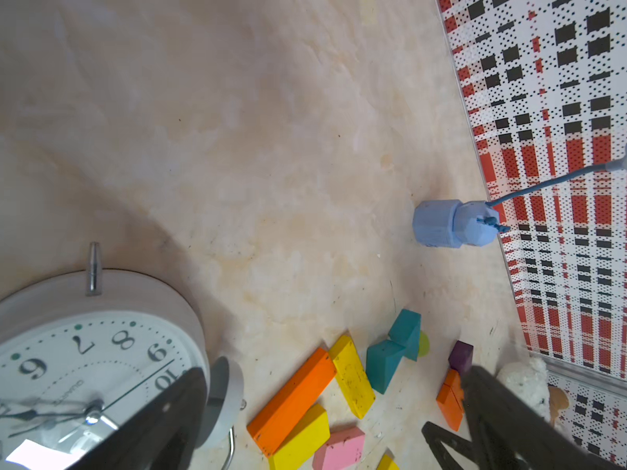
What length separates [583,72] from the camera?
1.171ft

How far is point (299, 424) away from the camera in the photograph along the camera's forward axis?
10.09 inches

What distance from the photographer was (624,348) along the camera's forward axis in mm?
607

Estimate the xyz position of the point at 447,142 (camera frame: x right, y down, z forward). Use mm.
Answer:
(219, -141, 413)

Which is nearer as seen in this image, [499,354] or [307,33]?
[307,33]

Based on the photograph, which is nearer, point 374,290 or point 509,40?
point 374,290

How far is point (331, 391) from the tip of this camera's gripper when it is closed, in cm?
22.5

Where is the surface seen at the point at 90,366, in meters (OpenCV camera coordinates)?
(-0.106, 0.059, 0.136)

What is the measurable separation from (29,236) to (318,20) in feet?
0.897

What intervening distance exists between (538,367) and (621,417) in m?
0.359

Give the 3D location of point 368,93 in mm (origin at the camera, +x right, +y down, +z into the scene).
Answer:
(65, -154, 302)

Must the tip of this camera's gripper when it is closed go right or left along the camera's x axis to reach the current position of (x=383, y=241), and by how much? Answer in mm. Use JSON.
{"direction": "right", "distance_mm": 84}

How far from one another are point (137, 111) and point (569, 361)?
3.806 ft

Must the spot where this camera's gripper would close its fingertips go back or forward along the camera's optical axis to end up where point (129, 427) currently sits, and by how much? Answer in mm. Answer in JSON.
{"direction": "back", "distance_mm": 24}

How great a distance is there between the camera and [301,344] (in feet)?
0.864

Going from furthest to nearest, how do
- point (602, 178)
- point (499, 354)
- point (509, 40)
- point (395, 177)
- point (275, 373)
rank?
point (499, 354) → point (602, 178) → point (509, 40) → point (395, 177) → point (275, 373)

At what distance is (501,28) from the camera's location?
38.5 cm

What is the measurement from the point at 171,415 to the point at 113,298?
8.6 centimetres

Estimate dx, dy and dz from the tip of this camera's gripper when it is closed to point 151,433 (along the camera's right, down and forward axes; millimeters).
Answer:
(-50, -1, -22)

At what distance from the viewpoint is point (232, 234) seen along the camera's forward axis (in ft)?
0.717

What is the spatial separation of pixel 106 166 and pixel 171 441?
15.5 cm

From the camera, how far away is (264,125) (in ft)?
0.756

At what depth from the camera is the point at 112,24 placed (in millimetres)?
170

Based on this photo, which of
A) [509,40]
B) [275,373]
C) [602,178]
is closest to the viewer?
[275,373]

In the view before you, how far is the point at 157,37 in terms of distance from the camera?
183 millimetres

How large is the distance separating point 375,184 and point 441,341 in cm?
29.1

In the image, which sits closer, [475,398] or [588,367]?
[475,398]
